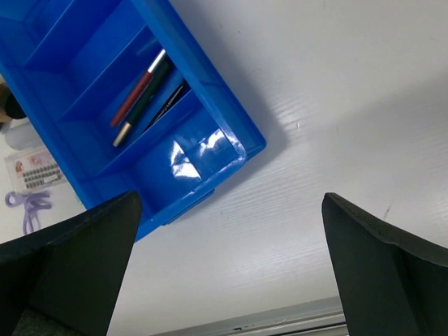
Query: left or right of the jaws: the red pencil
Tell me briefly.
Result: Left, I think.
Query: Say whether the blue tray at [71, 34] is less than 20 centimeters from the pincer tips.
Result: No.
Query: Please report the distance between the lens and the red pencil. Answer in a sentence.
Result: I'd say 37.7 centimeters.
